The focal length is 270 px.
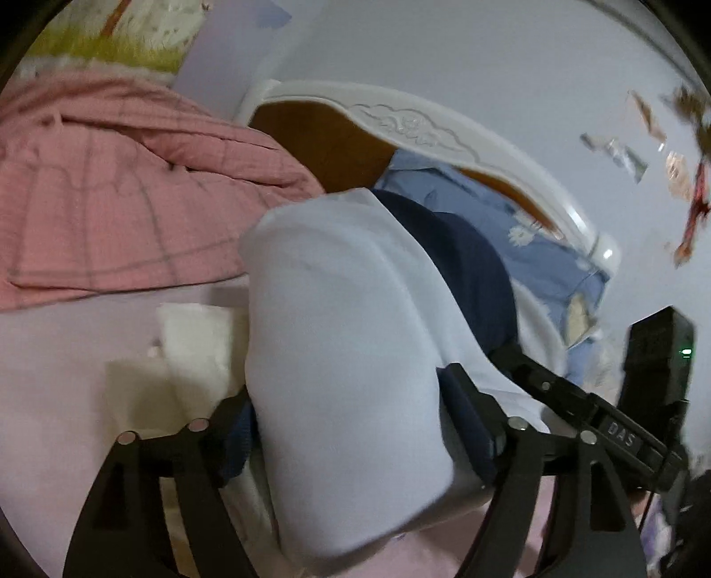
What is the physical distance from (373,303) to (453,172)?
64.6 centimetres

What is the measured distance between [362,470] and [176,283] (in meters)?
0.34

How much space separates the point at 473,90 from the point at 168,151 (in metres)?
0.86

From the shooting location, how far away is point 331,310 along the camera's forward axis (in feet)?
0.34

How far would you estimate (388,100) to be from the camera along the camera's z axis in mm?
703

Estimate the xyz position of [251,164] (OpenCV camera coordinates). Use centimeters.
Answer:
(-20.3, -26.4, 47.1)

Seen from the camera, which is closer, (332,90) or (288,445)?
(288,445)

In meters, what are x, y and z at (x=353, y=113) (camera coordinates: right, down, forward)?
(0.001, -0.593, 0.738)

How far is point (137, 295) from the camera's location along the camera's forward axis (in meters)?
0.26

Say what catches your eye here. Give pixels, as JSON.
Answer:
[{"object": "crumpled pink quilt", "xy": [111, 187]}]

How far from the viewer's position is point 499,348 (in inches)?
6.19

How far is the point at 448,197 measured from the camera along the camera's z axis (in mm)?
603

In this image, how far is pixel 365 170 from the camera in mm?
742

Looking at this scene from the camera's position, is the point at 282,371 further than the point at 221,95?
No

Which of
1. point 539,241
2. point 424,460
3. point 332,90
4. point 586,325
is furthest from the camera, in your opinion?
point 332,90

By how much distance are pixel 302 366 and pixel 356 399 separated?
22 mm

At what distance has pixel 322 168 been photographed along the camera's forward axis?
31.43 inches

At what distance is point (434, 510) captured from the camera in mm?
68
